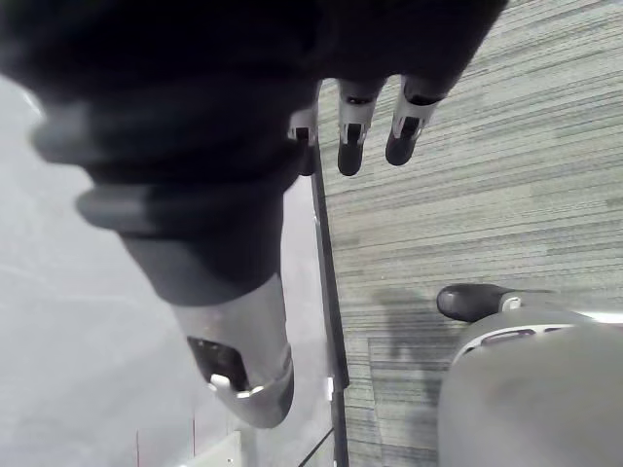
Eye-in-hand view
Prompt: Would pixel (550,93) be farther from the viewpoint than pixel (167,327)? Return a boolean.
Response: True

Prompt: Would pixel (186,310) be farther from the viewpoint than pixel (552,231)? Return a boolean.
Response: False

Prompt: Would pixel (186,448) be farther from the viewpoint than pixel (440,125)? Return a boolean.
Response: False

